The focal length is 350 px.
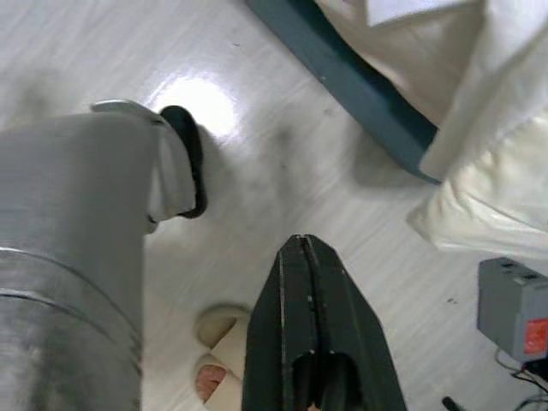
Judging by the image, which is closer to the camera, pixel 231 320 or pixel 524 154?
pixel 524 154

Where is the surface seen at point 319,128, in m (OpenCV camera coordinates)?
(0.083, -0.126, 0.622)

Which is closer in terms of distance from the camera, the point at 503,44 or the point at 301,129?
the point at 503,44

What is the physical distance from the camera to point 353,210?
0.648 metres

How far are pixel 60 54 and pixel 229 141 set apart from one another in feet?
0.985

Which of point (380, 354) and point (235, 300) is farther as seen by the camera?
point (235, 300)

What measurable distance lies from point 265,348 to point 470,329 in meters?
0.816

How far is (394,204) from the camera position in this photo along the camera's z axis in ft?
2.138

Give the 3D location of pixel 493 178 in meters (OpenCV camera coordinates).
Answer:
(0.127, -0.011, 0.199)

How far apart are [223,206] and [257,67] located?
0.249 metres

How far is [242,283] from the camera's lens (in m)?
0.665

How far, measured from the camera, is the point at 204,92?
0.593 m

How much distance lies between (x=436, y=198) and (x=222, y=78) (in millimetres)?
450

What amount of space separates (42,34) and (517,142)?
2.144ft

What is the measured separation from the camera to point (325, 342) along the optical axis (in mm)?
67

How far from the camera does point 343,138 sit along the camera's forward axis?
629mm

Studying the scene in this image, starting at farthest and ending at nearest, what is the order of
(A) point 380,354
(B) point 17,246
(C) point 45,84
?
1. (C) point 45,84
2. (B) point 17,246
3. (A) point 380,354

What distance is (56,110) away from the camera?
57.4cm

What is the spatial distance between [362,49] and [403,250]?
466 millimetres

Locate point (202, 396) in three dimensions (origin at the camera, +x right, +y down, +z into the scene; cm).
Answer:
(-14.4, 40.3, 70.4)

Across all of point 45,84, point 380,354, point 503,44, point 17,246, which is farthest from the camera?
point 45,84

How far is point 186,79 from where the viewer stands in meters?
0.585

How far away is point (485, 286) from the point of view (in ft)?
2.030
